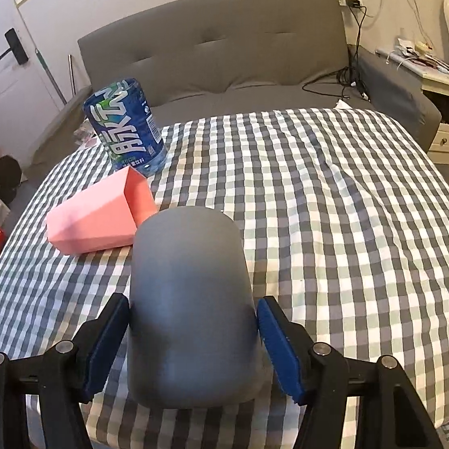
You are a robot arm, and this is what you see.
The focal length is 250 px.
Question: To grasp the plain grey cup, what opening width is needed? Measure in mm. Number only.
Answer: 58

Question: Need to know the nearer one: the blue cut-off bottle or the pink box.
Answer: pink box

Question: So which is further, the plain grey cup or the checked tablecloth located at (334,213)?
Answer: checked tablecloth

